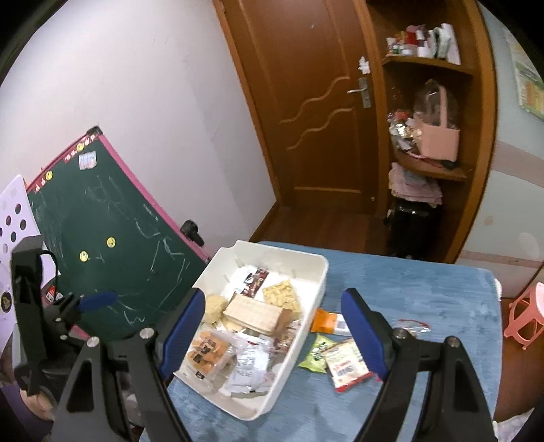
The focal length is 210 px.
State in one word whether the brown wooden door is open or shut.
Shut
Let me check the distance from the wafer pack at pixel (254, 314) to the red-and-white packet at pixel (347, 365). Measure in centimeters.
19.3
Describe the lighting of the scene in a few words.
Bright and fairly even
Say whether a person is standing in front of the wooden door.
No, nobody is standing in front of the door.
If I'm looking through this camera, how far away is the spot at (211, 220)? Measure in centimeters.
117.2
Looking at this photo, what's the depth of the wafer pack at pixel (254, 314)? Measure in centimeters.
37.1
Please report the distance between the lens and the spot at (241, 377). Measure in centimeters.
27.5
